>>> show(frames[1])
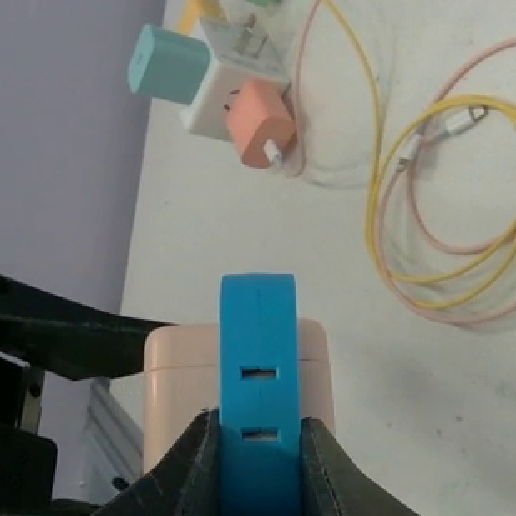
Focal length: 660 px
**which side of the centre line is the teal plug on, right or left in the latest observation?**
left

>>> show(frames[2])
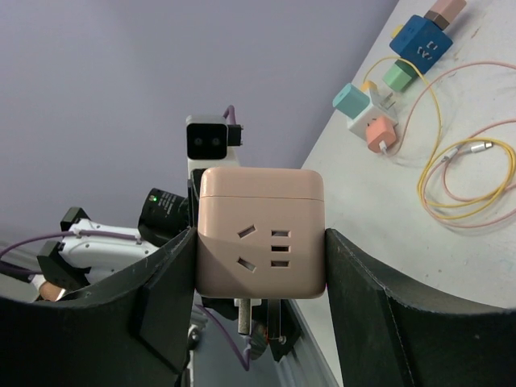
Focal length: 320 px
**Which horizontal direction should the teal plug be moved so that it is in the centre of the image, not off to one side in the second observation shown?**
left

